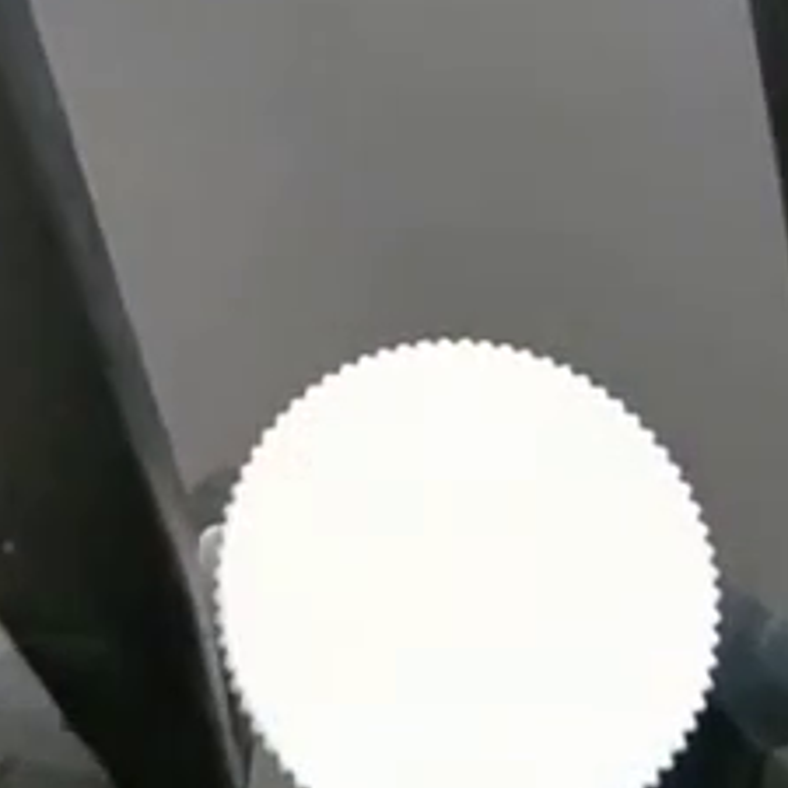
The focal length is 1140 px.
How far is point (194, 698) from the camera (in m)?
0.067
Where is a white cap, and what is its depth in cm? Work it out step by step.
Pixel: (471, 604)
Endpoints: (218, 598), (716, 598)
Size in pixels = 716 − 218 = 498 px
Real size ≈ 2.9 cm
Distance from the camera = focal length × real size / size in pixels = 1140 × 2.9 / 498 = 6.6 cm
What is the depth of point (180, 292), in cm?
24.5
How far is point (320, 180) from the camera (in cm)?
25.4
